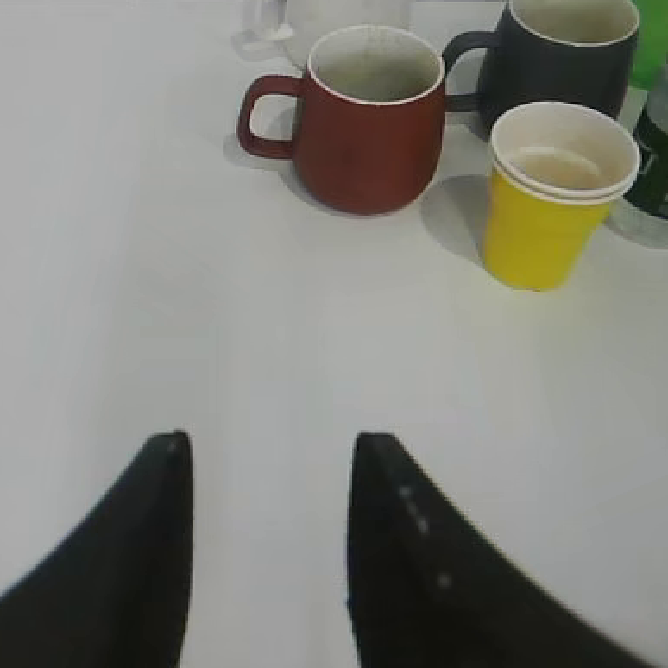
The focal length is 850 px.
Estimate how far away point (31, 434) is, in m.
0.400
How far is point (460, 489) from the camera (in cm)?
38.2
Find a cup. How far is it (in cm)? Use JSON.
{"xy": [363, 151], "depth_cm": 46.7}
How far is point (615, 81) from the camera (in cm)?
50.1
